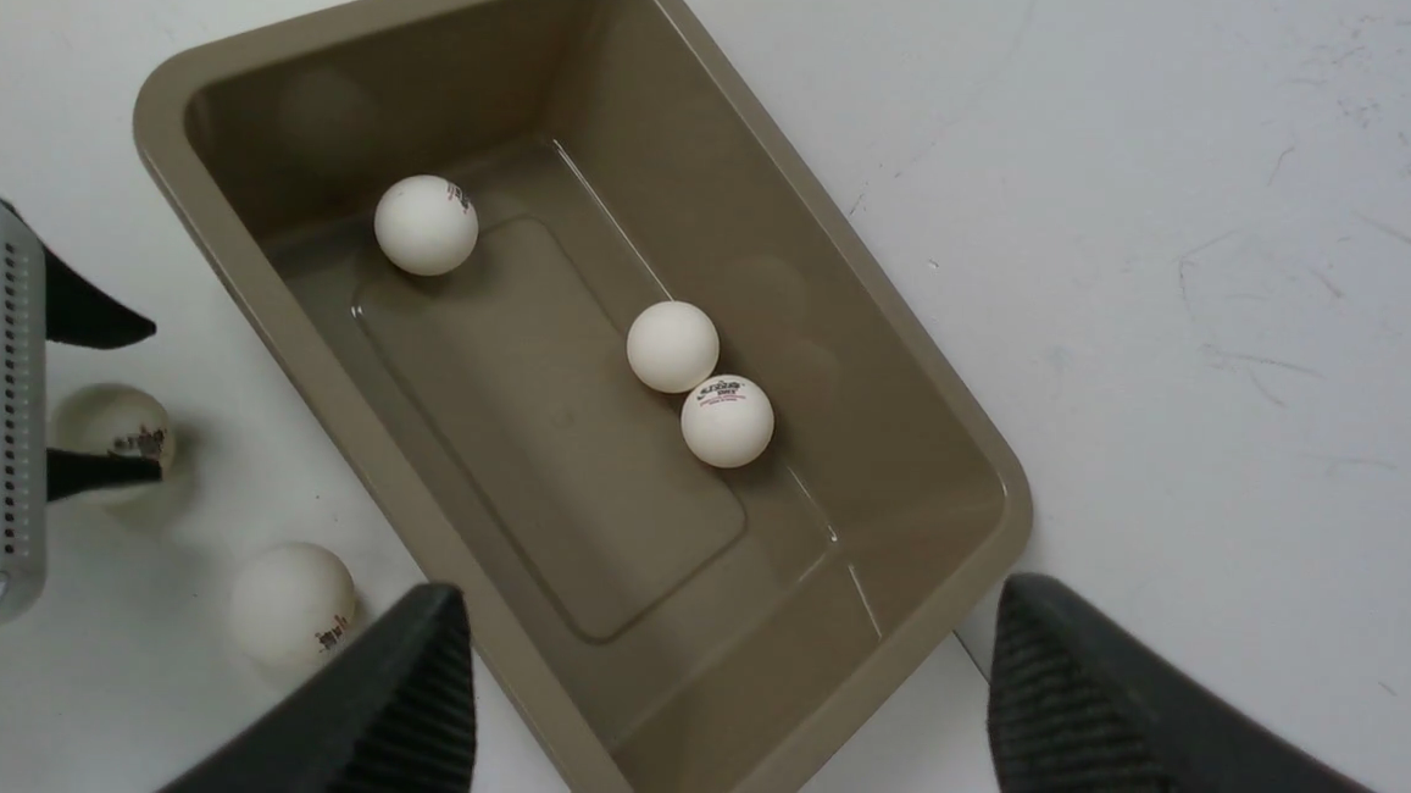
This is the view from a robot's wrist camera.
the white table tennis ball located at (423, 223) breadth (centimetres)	4.0
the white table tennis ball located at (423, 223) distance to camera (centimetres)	43.5
